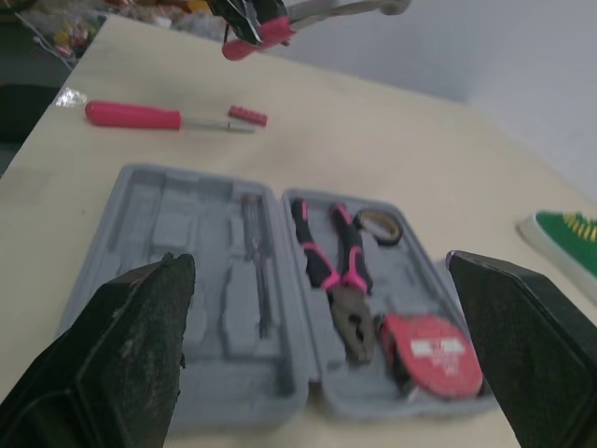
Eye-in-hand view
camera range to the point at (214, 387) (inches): 7
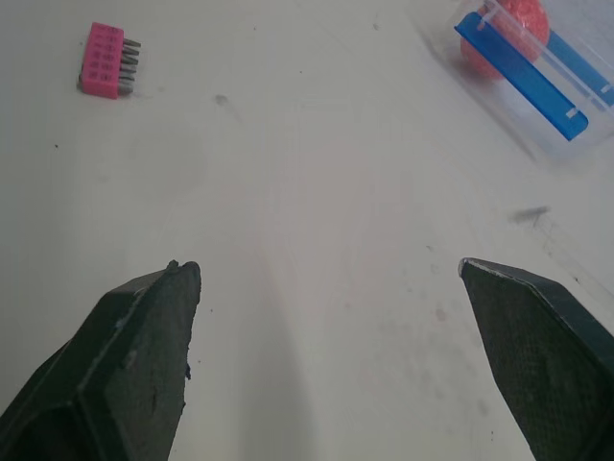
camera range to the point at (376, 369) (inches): 6
